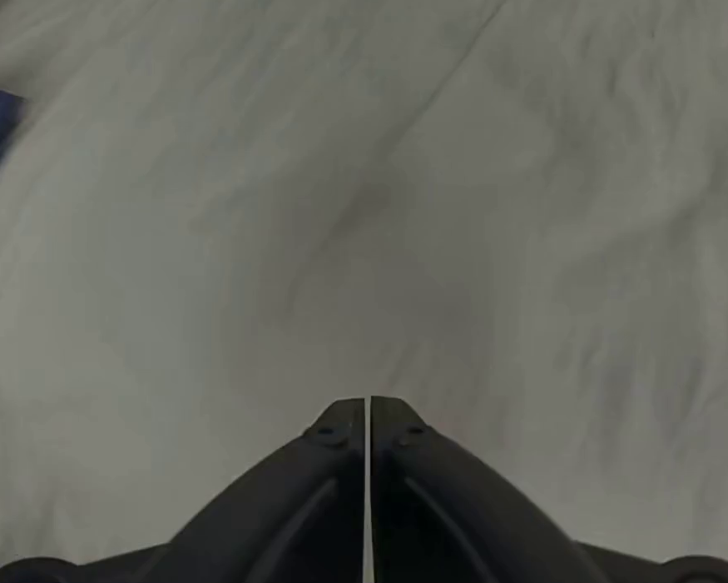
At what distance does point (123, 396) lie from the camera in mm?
180

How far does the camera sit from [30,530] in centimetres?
16.3

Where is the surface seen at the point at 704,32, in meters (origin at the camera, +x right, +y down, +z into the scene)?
(0.194, -0.136, 0.192)

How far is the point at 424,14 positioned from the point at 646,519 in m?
0.259

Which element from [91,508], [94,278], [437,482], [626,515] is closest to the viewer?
[437,482]

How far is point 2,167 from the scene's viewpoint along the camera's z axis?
0.841 feet

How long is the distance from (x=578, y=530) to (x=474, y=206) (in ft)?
0.410

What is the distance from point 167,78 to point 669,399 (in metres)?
0.300

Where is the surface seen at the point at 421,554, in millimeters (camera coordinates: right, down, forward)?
(10, 49, 80)

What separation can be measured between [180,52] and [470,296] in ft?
0.768

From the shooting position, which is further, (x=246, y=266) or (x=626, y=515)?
(x=246, y=266)

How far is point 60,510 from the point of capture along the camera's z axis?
0.165 m

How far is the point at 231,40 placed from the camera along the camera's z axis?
9.95 inches

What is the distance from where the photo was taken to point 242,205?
0.667 ft

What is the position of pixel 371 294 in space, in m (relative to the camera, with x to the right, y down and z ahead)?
(0.003, 0.001, 0.177)

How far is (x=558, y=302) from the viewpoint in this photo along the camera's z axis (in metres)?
0.161

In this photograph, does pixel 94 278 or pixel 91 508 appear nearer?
pixel 91 508

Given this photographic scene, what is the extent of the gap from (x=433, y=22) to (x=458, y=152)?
0.305 feet

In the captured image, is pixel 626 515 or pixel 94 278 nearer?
pixel 626 515

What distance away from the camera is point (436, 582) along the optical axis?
7.6 centimetres

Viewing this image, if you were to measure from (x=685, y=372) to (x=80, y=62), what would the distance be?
16.05 inches

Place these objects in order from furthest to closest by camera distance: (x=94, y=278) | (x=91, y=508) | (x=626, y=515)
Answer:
(x=94, y=278) → (x=91, y=508) → (x=626, y=515)

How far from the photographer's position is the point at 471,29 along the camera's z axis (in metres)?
0.220
